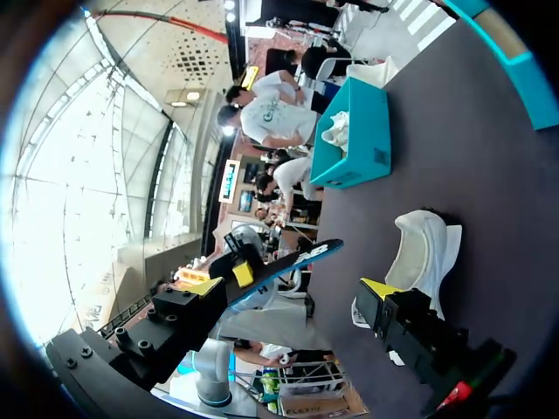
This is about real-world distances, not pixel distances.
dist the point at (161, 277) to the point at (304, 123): 6.3 m.
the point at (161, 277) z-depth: 4.7 m.
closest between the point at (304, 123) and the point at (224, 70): The point at (304, 123).
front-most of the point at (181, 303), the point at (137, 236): The point at (181, 303).
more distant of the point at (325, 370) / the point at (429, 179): The point at (325, 370).
